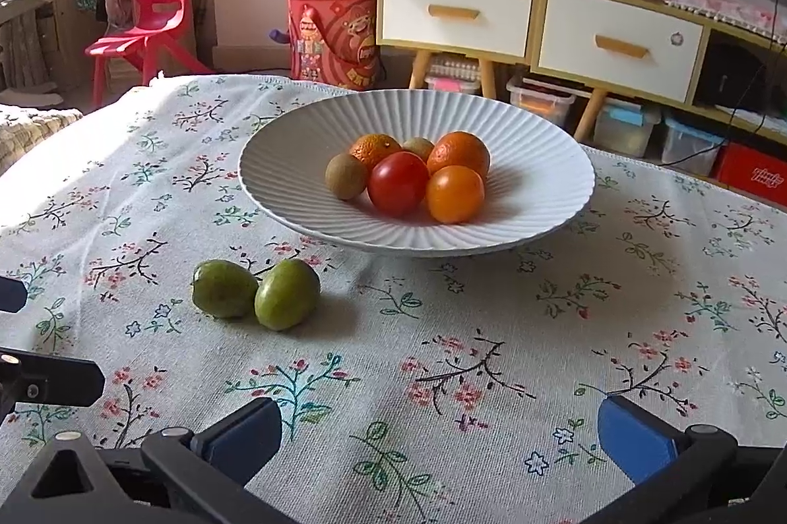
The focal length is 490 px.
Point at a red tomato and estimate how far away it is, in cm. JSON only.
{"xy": [397, 184], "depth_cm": 26.6}
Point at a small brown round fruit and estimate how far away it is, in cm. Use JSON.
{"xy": [346, 176], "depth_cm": 27.1}
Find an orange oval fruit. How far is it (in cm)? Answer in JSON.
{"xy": [460, 149], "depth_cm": 28.0}
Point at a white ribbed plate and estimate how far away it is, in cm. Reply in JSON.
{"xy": [540, 178], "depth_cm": 29.0}
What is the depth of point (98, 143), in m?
0.352
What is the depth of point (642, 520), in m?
0.059
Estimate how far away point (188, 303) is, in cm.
22.5
